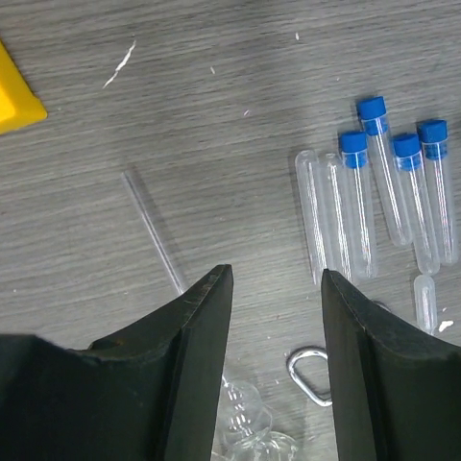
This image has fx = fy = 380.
How far from the camera would you say the cylinder at (x=373, y=112) is in inches? Roughly is fine. -> ~7 inches
How far from the camera would you say the blue-capped test tube at (x=407, y=149) is in inches? Roughly is fine. -> ~8 inches
If you stretched a string from the cylinder at (x=373, y=112) straight to the blue-capped test tube at (x=407, y=149), how long would it be in inches? Roughly is fine. -> ~1 inch
Could you tell me whether the cylinder at (x=373, y=112) would fit into a gap 1 inch wide? Answer yes or no. -> yes
